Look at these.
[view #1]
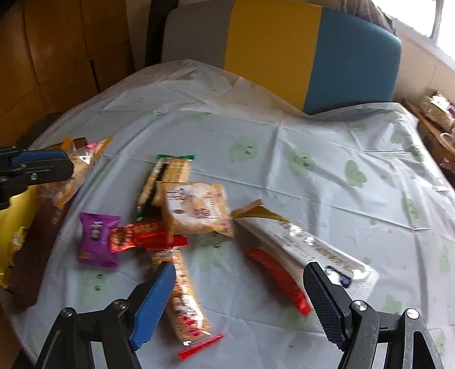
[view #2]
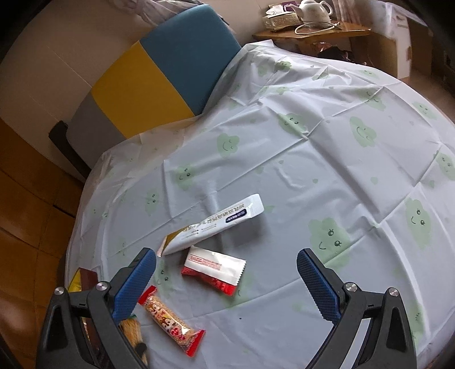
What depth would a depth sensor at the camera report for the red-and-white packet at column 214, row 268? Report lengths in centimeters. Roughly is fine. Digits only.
20
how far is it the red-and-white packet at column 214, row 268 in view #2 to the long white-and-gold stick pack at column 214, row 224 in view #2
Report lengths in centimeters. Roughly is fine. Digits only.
6
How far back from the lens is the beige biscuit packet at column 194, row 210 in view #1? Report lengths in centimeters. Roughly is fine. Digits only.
20
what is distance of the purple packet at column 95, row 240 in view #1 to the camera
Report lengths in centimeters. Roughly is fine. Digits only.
18
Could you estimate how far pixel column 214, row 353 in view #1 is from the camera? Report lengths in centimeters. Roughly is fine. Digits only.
13
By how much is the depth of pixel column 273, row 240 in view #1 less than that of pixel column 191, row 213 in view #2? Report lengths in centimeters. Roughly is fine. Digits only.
9
